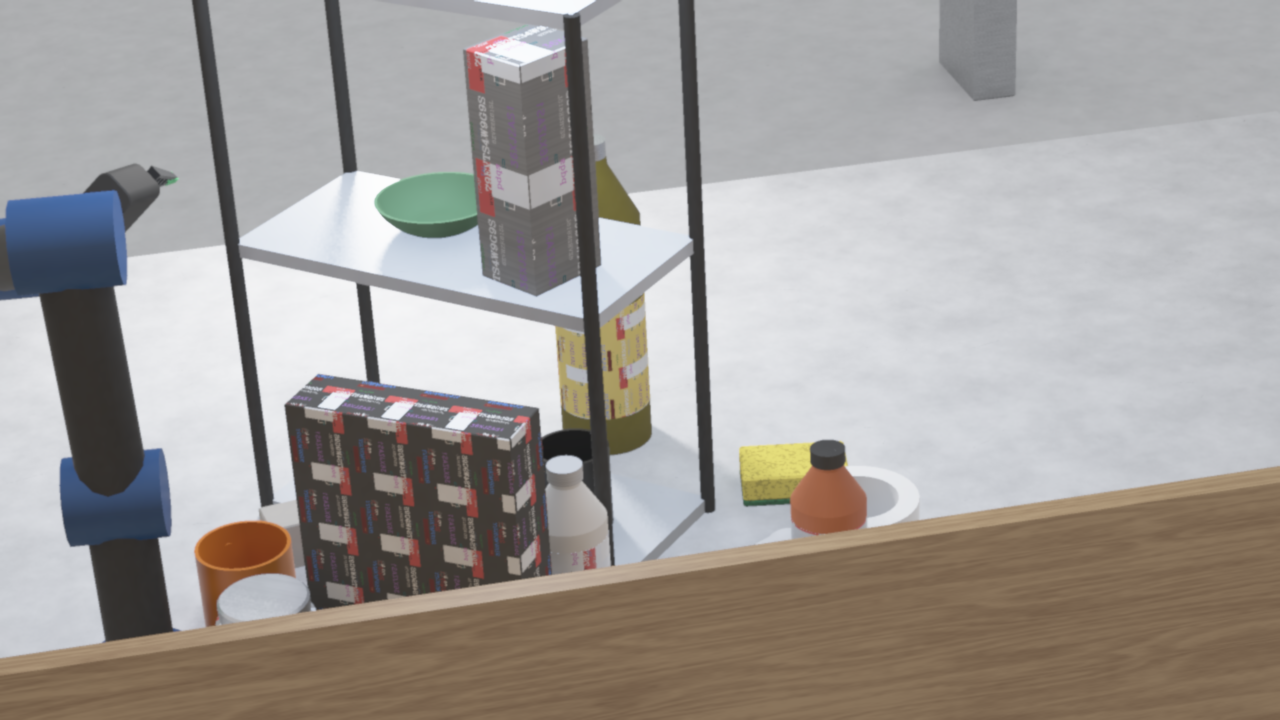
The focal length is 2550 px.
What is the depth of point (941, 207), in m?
2.946
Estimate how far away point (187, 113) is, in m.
5.177
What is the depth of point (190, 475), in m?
2.472
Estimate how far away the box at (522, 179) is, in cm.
212.7
